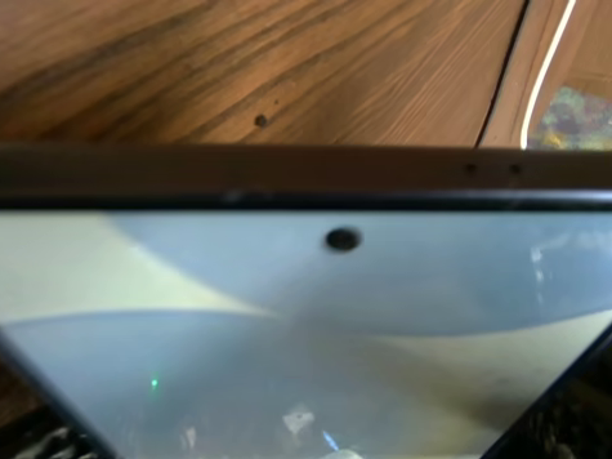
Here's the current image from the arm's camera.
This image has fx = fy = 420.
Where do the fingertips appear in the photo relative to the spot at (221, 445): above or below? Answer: above
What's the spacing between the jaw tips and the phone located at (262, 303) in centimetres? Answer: roughly 5.3 cm
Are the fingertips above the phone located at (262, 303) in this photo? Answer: no
